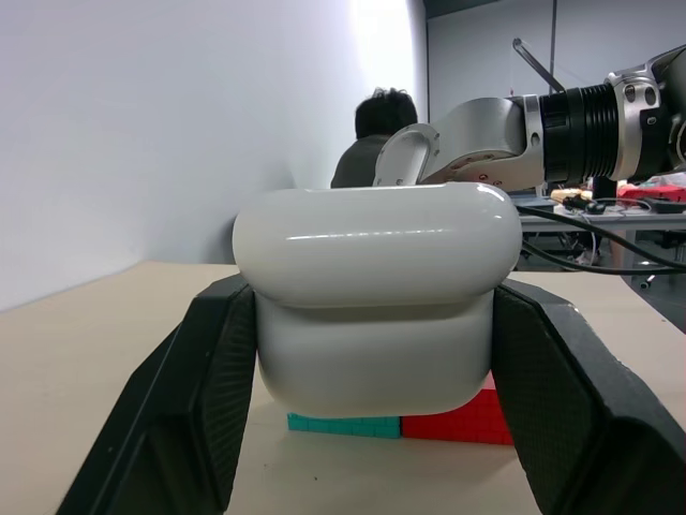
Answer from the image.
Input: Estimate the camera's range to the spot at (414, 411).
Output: It's about 3.5 inches away.
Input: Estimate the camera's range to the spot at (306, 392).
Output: It's about 3.4 inches away.
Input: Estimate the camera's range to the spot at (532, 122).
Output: It's about 10.0 inches away.
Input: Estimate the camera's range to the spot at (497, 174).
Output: It's about 10.6 inches away.
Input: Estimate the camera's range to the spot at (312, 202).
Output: It's about 3.1 inches away.
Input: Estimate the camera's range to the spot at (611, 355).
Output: It's about 2.5 inches away.
